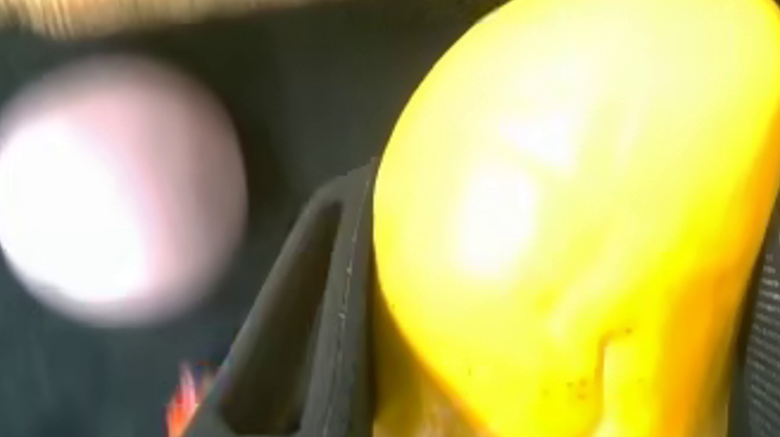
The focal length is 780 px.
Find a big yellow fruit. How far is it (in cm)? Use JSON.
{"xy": [576, 188], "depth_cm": 8.8}
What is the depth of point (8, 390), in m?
0.265
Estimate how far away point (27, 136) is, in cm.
20.2
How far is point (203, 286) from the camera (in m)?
0.221
